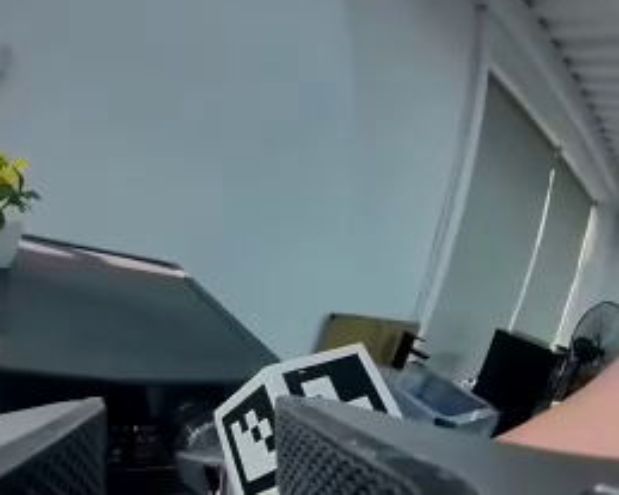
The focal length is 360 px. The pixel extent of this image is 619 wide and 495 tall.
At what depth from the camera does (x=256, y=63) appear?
106.9cm

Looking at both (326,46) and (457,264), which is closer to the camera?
(326,46)

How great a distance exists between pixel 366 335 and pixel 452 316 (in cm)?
109.0

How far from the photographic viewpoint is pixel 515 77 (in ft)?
7.671

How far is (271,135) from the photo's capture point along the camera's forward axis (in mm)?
1156

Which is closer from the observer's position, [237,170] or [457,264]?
[237,170]

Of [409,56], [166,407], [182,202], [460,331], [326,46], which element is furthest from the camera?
[460,331]

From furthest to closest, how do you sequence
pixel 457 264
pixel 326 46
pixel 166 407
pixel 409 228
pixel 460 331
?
pixel 460 331, pixel 457 264, pixel 409 228, pixel 326 46, pixel 166 407

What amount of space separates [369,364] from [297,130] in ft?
3.641

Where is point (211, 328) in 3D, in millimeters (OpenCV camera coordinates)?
(-123, 108, 453)

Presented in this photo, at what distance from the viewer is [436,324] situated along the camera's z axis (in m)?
2.351

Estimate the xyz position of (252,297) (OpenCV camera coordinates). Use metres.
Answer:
(-0.195, 0.178, 1.256)

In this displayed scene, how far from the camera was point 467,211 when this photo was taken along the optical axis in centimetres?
229.6

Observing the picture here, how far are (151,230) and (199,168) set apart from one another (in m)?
0.239

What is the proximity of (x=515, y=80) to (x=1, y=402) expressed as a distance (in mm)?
3006

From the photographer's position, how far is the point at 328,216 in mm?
1383

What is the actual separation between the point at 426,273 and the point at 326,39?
3.959 ft

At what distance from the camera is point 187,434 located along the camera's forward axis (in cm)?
29.5

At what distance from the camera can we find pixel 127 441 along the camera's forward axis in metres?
0.267

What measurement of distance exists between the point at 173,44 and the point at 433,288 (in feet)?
5.320

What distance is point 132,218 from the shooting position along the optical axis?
93.5 centimetres

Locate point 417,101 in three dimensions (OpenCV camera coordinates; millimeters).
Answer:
(496, -629, 1576)

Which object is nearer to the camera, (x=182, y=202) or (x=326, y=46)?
(x=182, y=202)
